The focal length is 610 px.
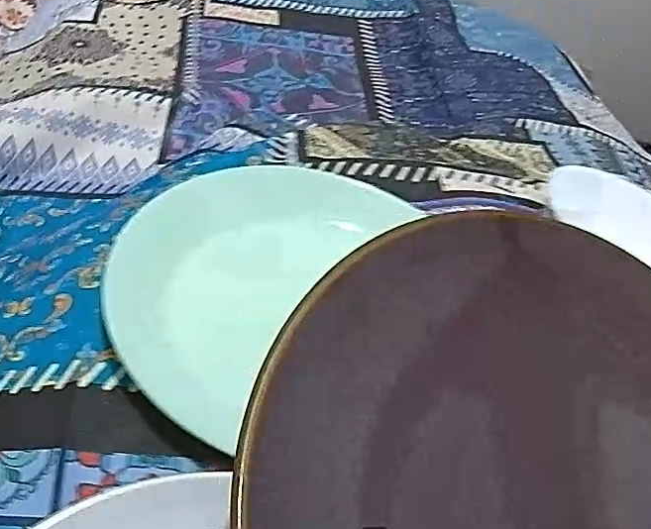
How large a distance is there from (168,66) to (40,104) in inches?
6.61

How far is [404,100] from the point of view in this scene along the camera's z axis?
2.027ft

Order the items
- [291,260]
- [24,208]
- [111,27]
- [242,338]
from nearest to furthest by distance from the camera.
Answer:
[242,338] → [291,260] → [24,208] → [111,27]

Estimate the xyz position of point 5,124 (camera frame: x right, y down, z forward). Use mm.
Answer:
(-249, -123, 431)

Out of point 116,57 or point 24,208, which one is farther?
point 116,57

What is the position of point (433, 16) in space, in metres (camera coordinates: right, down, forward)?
(0.137, -0.324, 0.731)

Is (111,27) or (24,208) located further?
(111,27)

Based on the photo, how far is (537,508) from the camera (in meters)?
0.144

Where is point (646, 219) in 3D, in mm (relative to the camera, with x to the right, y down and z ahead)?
(206, -38, 356)

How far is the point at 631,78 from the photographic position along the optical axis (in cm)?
185.5

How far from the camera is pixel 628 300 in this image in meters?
0.185

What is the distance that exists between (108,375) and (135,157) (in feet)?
0.969

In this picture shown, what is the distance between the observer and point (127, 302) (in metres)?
0.238

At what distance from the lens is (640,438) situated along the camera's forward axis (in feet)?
0.548

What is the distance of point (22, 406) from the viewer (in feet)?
0.690

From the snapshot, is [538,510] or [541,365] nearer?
[538,510]

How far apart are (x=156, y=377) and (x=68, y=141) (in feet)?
1.054

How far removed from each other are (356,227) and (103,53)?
0.411m

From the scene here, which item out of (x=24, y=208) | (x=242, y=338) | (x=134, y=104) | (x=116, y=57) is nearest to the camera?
(x=242, y=338)

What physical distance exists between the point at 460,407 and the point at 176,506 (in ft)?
0.304

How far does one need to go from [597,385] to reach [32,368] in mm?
210

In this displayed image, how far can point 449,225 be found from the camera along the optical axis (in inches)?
6.62

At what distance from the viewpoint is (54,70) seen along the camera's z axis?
0.536 metres
